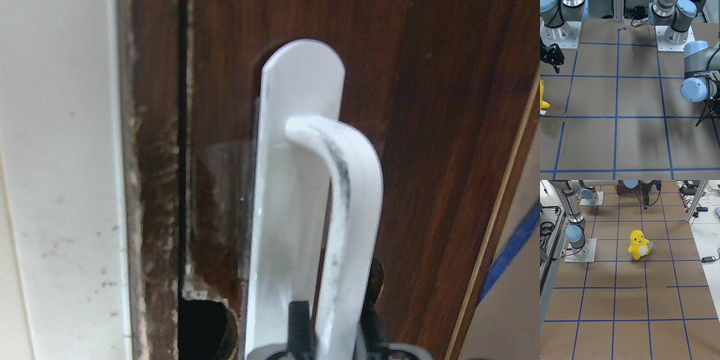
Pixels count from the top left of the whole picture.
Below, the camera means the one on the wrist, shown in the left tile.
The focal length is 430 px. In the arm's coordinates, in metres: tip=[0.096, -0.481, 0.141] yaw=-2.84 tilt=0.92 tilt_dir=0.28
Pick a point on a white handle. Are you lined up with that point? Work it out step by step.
White handle: pixel (344, 231)
Spot straight below the gripper: (526, 256)
Gap right in the picture ≈ 0.030 m, ignoring height (the point only appears left of the landing spot because of the viewpoint)
Gap up in the picture ≈ 0.043 m
Picture right, in the arm's axes = (cos(yaw), sin(yaw)) = (cos(-2.84), sin(-2.84)) = (-0.955, -0.297)
Picture up, in the arm's axes = (-sin(yaw), cos(yaw)) = (0.297, -0.955)
Move = gap right × picture right + gap up × picture up = 0.030 × (-0.955, -0.297) + 0.043 × (0.297, -0.955) = (-0.016, -0.050) m
Goal = tip + move = (0.096, -0.481) + (-0.016, -0.050) = (0.080, -0.531) m
Length of the move = √((-0.016)² + (-0.050)²) = 0.052 m
Lined up (within 0.02 m)? 0.052 ≥ 0.02, so no
